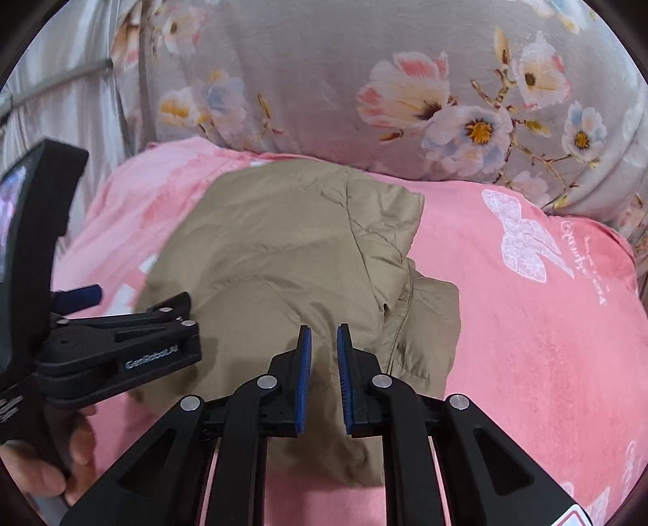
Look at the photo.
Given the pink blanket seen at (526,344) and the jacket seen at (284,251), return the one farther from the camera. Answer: the pink blanket
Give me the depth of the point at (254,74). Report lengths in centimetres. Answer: 40.4 centimeters
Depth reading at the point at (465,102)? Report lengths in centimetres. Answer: 34.8 centimeters
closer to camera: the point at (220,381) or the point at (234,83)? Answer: the point at (220,381)
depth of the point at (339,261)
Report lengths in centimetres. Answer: 18.0 centimeters
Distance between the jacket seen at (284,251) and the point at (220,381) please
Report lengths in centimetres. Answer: 10.2 centimeters
